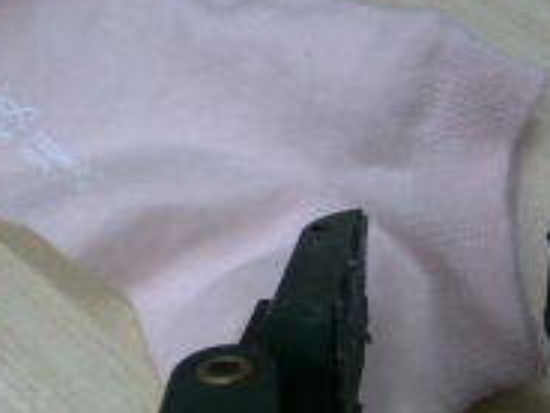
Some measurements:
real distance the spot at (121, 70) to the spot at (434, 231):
8.3 cm
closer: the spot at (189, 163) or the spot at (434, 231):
the spot at (434, 231)
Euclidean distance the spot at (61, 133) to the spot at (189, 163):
3.4 cm
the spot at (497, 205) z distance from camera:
11.1 cm
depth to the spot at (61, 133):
15.2 cm
